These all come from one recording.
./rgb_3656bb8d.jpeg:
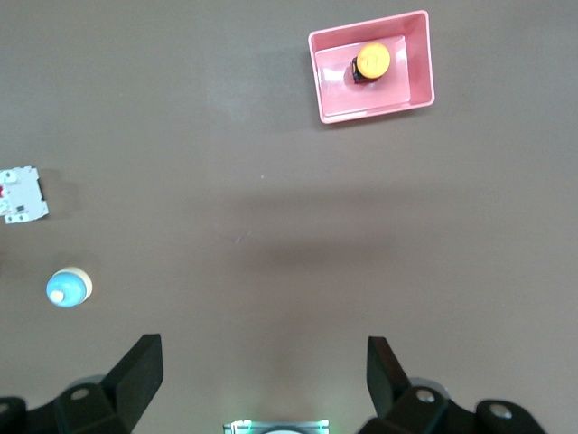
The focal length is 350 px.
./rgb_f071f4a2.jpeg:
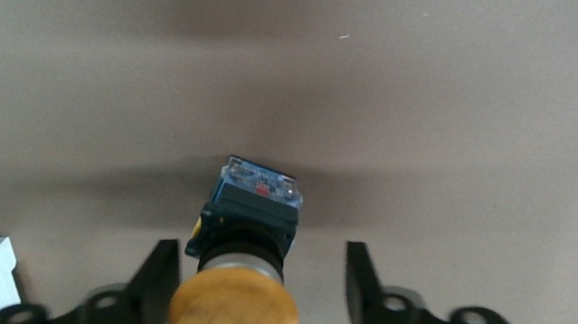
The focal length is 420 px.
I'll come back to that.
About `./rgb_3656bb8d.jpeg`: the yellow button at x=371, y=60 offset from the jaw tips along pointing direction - 275mm
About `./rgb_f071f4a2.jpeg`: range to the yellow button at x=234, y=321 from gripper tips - 45mm
